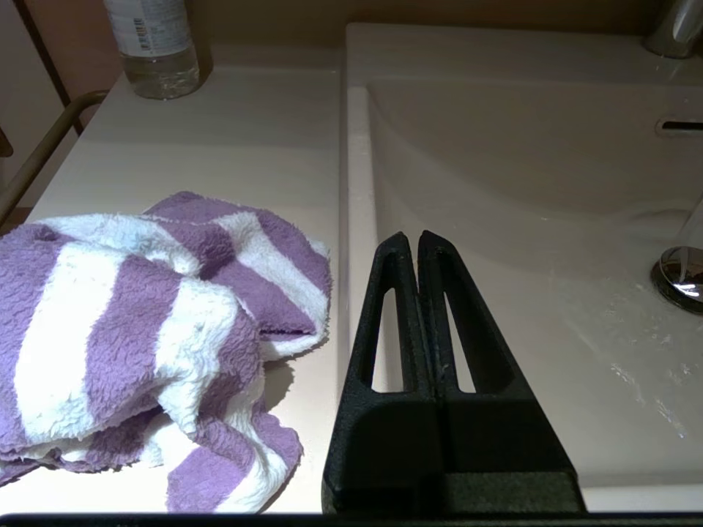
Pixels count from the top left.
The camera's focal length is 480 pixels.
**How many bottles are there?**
One bottle.

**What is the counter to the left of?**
The counter is to the left of the sink.

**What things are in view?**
Towel, clear bottle, sink, drain plug, faucet, counter, black gripper.

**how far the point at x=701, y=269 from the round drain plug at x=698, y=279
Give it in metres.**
About 0.013 m.

